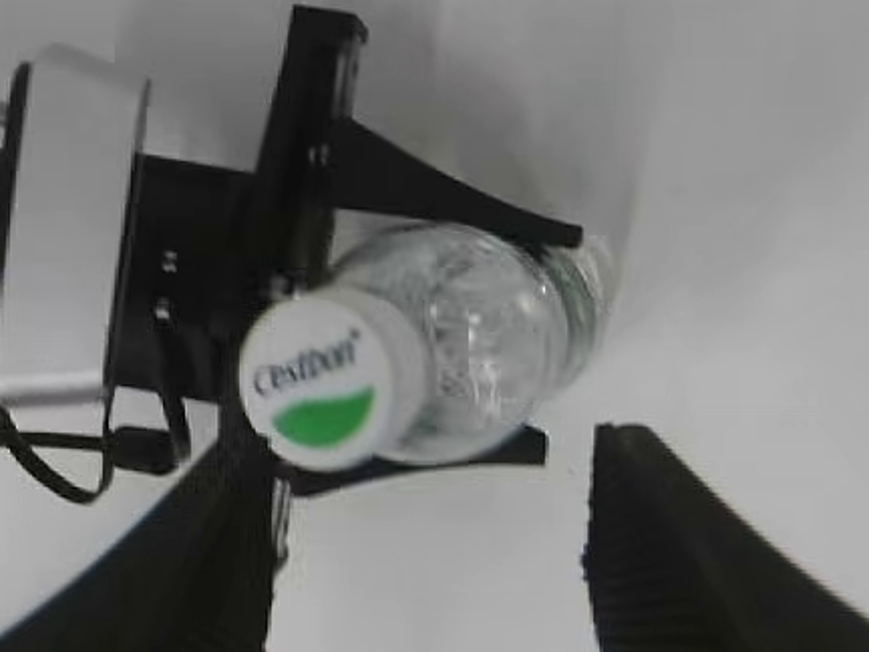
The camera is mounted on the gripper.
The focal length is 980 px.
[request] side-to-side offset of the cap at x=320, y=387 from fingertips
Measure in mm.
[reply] Left 19mm.
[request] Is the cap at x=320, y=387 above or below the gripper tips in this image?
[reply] Above.
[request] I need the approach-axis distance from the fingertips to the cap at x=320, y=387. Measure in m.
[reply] 0.051m.
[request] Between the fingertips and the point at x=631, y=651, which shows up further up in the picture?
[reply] The fingertips.
